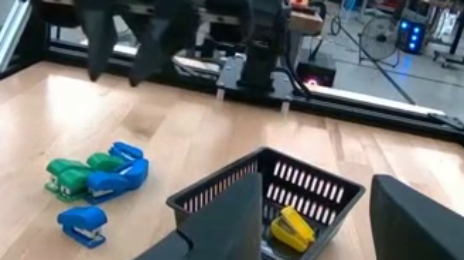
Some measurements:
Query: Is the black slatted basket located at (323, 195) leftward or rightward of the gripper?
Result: Right
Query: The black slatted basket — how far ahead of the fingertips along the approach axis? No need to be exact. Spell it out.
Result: Twelve inches
